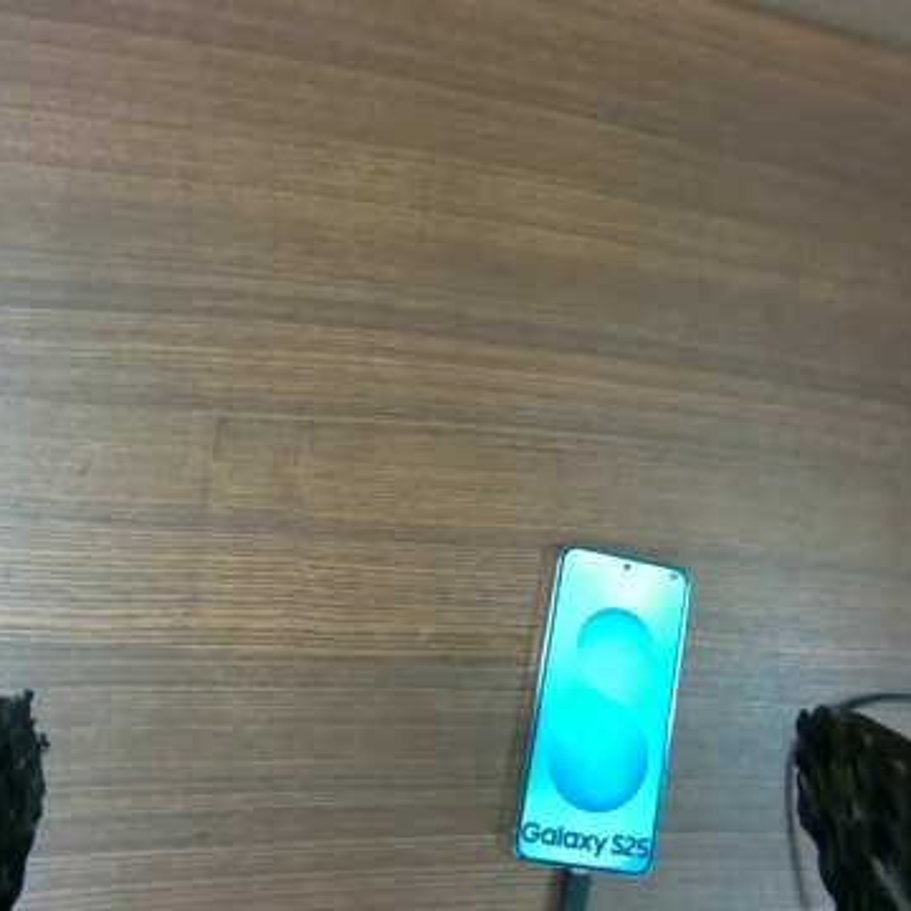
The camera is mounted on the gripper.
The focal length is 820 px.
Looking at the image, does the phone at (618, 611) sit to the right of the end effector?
Yes
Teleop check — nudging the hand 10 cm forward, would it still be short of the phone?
Yes
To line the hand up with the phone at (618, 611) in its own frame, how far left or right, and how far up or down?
8.9 cm right, then 17.1 cm down
